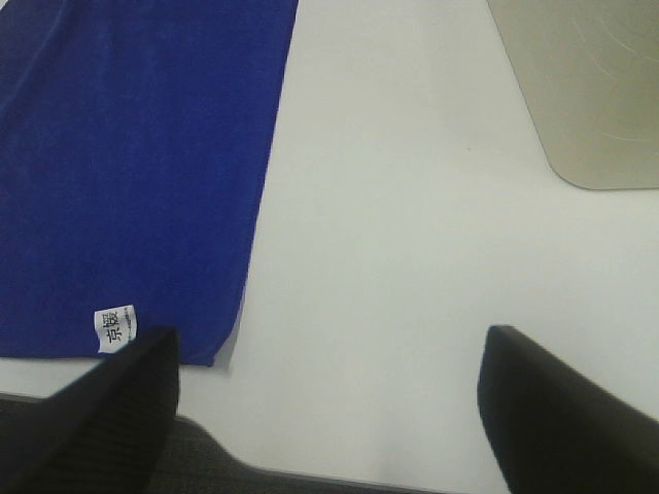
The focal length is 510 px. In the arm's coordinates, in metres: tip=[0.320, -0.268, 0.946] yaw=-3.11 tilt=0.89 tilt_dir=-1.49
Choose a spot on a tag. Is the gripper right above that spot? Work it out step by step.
Tag: at (114, 329)
Where the gripper would land: (341, 463)
Error right in the image ~ -0.149 m
Error up in the image ~ 0.082 m
Image right, in the arm's axes = (cos(yaw), sin(yaw)) = (cos(-3.11), sin(-3.11)) = (-1.000, -0.032)
Image up, in the arm's axes = (-sin(yaw), cos(yaw)) = (0.032, -1.000)
Move = error right * image right + error up * image up = -0.149 * (-1.000, -0.032) + 0.082 * (0.032, -1.000) = (0.152, -0.077) m
Goal = tip + move = (0.320, -0.268) + (0.152, -0.077) = (0.472, -0.345) m
Length of the move = sqrt(0.152**2 + (-0.077)**2) = 0.170 m
Lined up (within 0.02 m)? 0.170 >= 0.02, so no
